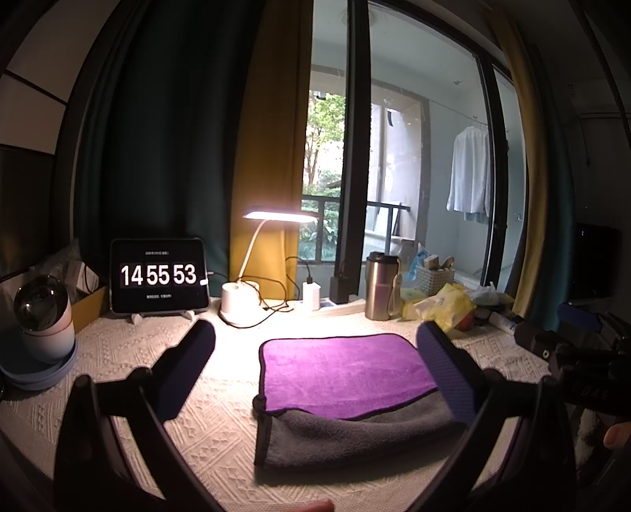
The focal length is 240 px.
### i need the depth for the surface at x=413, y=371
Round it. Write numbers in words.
thirty-six centimetres

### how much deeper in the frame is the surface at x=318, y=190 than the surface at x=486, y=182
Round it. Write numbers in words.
seventy-seven centimetres

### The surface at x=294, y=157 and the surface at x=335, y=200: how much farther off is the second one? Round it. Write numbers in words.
one hundred sixty-nine centimetres

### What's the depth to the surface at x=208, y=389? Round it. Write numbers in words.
twenty-nine centimetres

